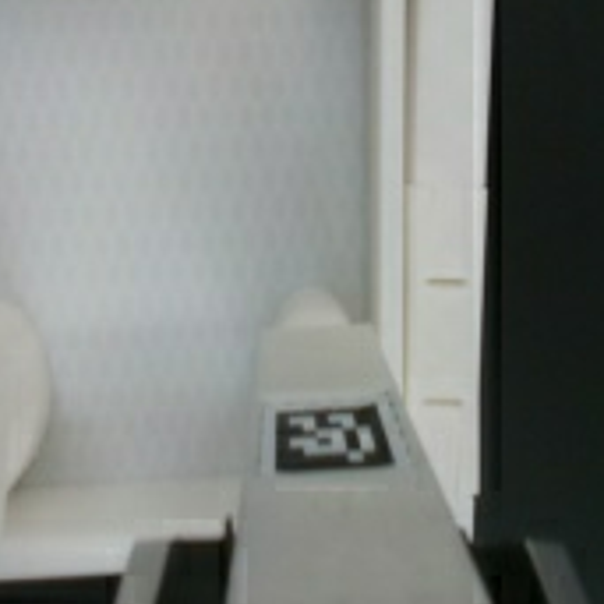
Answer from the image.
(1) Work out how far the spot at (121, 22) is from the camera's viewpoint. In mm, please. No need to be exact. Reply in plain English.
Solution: It's 174 millimeters away.
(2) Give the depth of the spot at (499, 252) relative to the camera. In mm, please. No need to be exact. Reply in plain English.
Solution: 185 millimeters, roughly.
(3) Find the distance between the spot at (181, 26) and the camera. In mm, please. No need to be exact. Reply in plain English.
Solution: 175 millimeters or so.
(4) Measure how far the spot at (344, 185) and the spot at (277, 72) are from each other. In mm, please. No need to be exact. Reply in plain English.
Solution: 30 millimeters or so.
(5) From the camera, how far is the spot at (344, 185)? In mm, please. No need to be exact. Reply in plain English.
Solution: Approximately 180 millimeters.
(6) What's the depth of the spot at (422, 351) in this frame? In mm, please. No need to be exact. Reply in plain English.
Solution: That's 159 millimeters.
